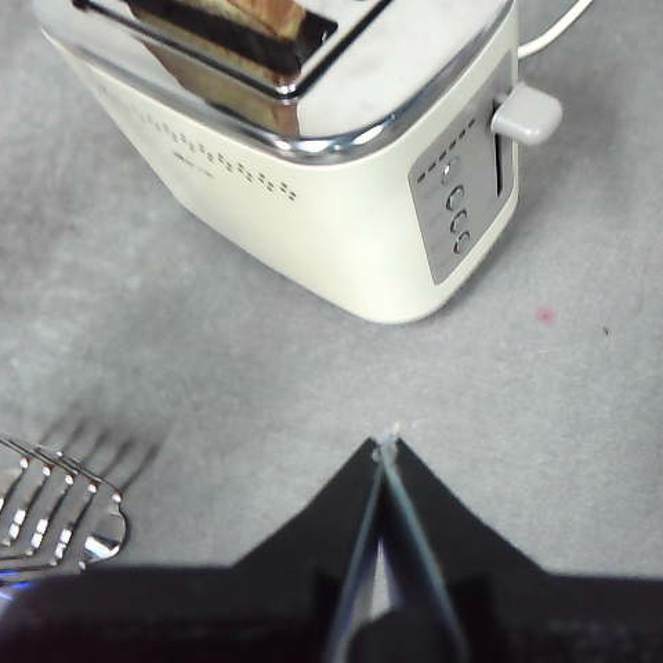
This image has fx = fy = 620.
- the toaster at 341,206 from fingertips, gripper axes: 2 centimeters left, 2 centimeters up, 17 centimeters forward
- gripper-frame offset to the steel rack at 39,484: 23 centimeters left, 17 centimeters down, 23 centimeters forward
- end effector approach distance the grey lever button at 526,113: 20 centimeters
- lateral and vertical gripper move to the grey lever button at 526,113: 6 centimeters right, 6 centimeters up
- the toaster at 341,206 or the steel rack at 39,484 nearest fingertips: the toaster
